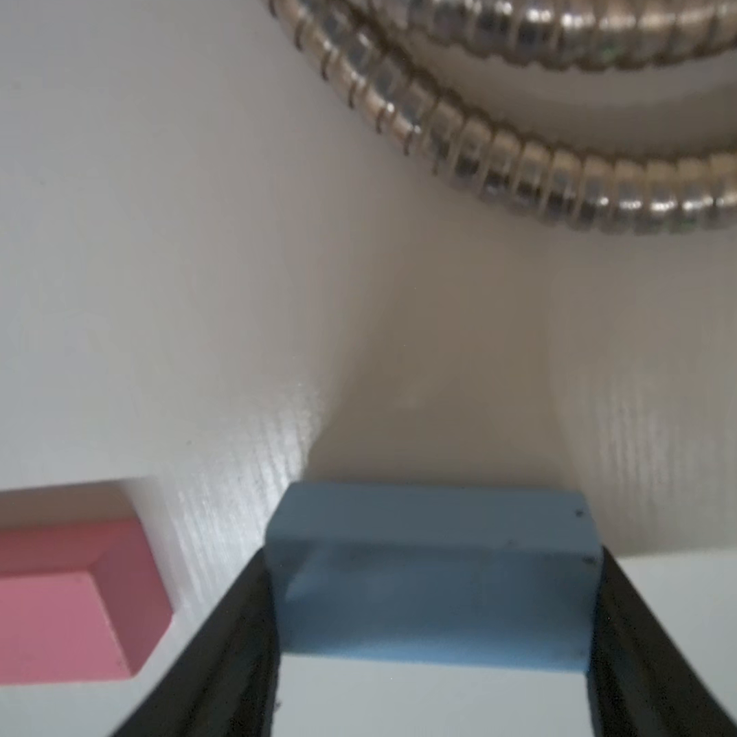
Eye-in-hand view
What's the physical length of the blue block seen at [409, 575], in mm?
Approximately 59 mm.
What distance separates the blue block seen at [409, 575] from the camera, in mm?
Approximately 82 mm.
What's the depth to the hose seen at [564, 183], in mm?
Approximately 69 mm.
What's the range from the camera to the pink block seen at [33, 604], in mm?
Approximately 96 mm.
